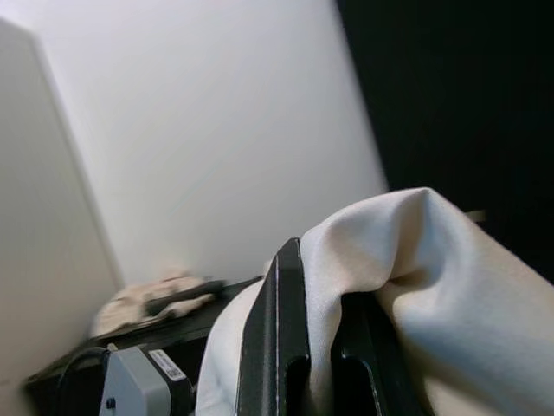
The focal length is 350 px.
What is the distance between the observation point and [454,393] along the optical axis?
0.214ft

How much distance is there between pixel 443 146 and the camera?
2.672ft

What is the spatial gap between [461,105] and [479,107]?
0.139 ft

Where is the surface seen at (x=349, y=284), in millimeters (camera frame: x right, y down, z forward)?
(14, 15, 67)

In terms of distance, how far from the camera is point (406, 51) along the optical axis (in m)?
0.809

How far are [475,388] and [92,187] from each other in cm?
113.0

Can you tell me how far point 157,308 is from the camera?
2.700ft

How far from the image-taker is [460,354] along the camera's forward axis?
64 mm

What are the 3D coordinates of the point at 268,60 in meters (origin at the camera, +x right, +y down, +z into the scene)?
(-0.022, -0.365, 0.891)

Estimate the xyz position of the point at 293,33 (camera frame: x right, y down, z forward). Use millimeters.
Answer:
(39, -428, 877)

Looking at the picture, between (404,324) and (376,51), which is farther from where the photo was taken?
(376,51)

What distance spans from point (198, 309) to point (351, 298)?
0.832 m

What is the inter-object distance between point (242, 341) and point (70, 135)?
1141 mm

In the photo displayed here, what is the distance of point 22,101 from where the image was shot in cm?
89.4

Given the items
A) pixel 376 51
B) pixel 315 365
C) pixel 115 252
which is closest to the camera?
pixel 315 365

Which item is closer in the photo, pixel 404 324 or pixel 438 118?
pixel 404 324

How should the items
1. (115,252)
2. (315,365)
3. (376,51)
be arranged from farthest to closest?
(115,252)
(376,51)
(315,365)

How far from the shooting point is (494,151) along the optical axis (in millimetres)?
815

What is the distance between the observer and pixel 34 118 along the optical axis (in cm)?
91.6

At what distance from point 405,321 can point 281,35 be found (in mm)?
928

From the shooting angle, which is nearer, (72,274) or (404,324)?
(404,324)

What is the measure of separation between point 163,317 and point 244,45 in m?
0.697

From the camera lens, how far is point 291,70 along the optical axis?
88.4 centimetres
